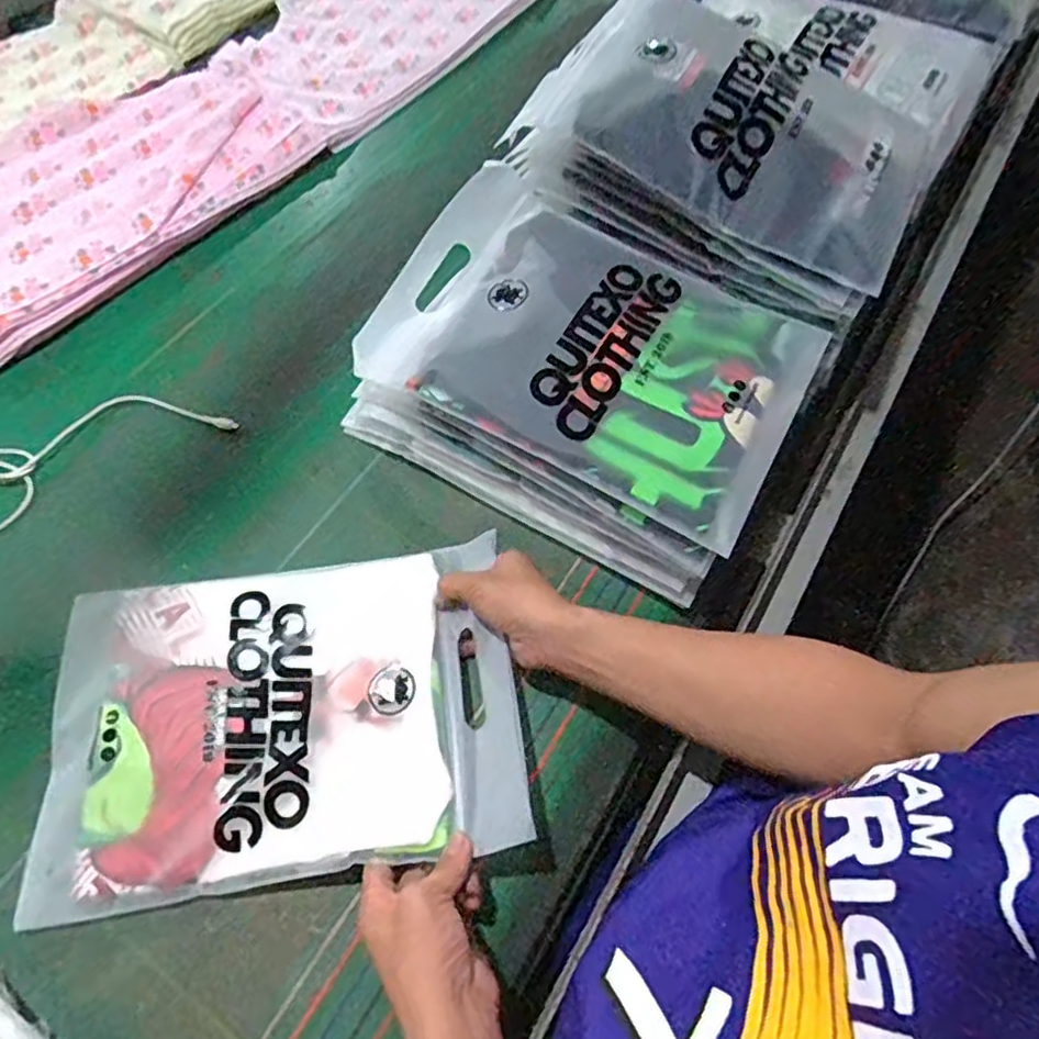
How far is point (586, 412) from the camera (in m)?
0.561
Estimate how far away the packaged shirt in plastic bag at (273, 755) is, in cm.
51.9
